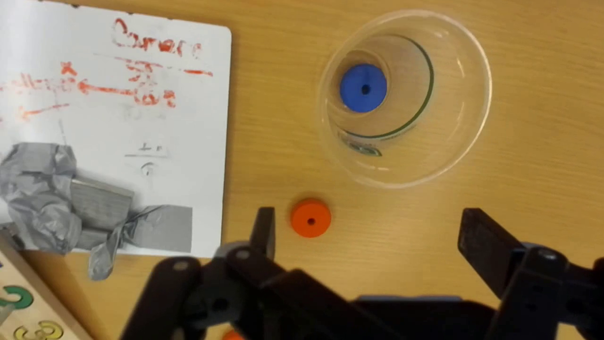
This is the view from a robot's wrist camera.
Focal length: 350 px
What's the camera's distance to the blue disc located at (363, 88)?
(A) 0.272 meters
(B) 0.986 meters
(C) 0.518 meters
A
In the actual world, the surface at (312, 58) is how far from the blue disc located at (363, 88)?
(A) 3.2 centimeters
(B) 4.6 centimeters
B
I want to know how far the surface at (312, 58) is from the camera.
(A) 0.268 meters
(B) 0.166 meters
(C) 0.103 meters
A
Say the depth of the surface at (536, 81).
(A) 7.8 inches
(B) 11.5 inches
B
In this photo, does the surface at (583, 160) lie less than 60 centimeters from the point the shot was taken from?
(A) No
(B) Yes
B
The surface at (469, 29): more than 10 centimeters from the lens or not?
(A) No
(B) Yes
B
